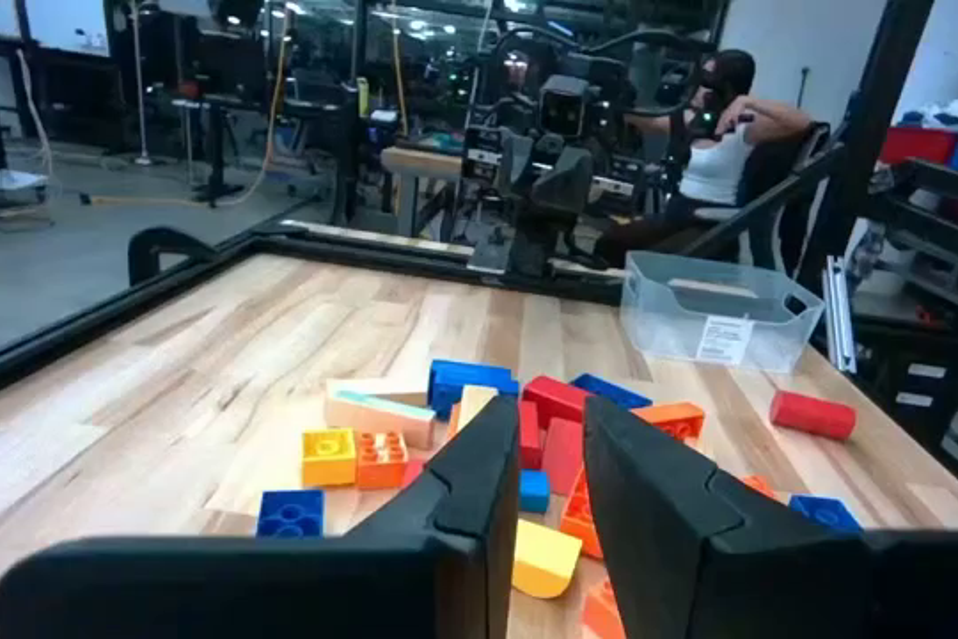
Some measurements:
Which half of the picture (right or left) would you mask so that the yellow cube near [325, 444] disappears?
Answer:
left
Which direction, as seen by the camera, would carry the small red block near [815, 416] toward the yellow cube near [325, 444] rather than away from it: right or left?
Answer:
left
